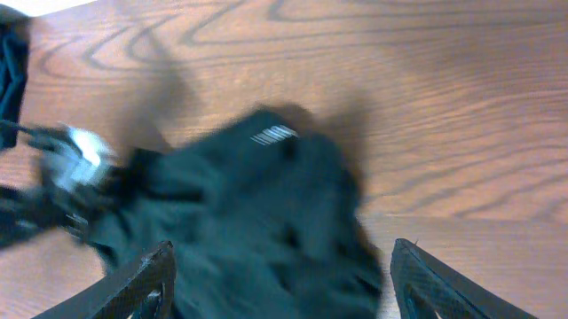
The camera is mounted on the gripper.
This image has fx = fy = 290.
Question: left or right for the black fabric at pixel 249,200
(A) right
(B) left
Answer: B

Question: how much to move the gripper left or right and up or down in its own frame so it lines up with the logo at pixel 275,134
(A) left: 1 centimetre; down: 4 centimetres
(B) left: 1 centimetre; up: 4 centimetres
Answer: A

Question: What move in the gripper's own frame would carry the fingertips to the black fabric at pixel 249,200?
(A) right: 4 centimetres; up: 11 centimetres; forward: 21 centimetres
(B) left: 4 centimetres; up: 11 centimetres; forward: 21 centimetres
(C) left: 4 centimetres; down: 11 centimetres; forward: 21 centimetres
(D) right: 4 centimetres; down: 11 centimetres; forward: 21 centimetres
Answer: C

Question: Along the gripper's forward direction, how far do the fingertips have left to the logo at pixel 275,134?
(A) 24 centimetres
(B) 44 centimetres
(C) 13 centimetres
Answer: A

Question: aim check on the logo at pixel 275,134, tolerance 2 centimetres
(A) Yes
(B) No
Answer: B

